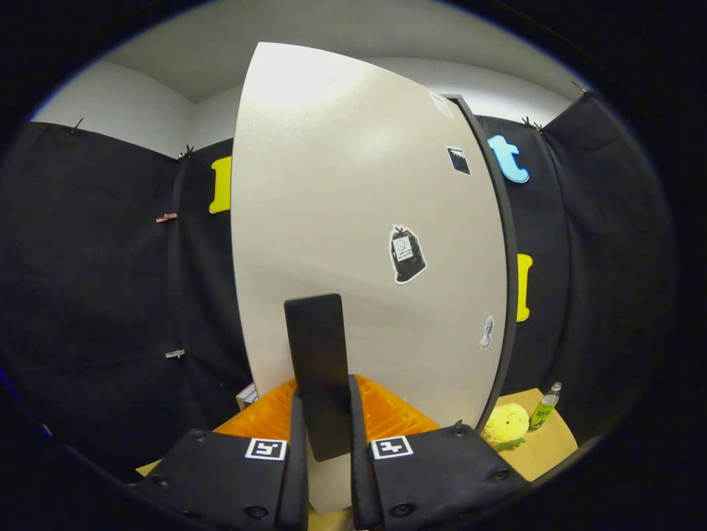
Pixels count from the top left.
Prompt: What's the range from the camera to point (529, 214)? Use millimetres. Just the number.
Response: 746

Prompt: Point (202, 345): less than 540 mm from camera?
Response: Nope

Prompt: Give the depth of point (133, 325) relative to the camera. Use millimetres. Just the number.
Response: 570

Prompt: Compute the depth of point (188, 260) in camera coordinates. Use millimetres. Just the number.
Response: 791

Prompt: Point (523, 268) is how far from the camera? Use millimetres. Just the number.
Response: 760

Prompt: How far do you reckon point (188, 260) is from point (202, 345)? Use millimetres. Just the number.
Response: 392

